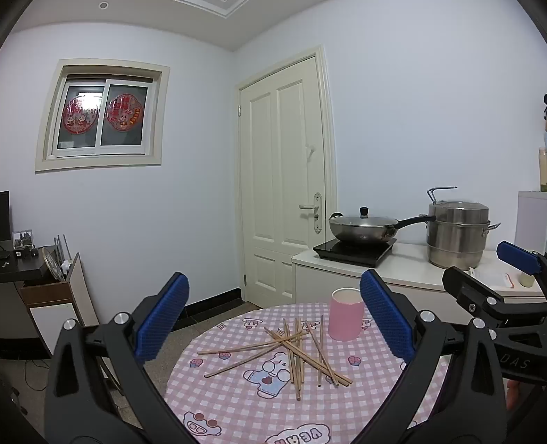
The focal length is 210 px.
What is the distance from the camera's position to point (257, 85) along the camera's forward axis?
1.562 meters

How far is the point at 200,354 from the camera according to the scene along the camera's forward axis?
1.274 feet

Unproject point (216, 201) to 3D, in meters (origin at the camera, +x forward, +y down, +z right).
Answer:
(1.800, -0.174, -0.486)

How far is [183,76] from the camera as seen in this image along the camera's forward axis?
1.413 metres

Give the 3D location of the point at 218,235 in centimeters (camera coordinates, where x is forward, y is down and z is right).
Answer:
(183.9, 12.0, -47.9)

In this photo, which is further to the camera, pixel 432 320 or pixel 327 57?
pixel 327 57

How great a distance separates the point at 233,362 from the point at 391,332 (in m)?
0.406

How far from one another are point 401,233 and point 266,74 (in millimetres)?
1542

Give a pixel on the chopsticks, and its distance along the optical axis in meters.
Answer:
[294,348], 0.402 meters

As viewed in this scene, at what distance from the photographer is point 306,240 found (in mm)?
1431

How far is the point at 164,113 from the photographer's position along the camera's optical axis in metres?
1.367

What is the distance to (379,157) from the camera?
1.016m

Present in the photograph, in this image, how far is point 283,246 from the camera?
5.207 feet

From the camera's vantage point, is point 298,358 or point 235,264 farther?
point 235,264

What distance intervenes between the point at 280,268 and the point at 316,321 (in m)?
1.119

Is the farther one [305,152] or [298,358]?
[305,152]

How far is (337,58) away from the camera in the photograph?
1.050 metres

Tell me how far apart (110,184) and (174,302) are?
1541mm
